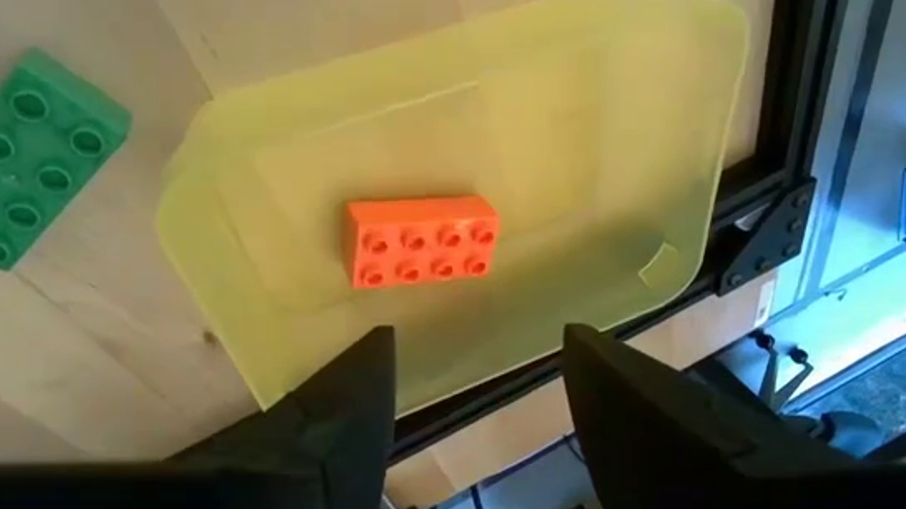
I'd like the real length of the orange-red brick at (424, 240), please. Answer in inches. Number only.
2.5
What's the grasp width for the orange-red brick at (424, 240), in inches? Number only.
1.4
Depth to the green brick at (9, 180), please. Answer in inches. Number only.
6.3
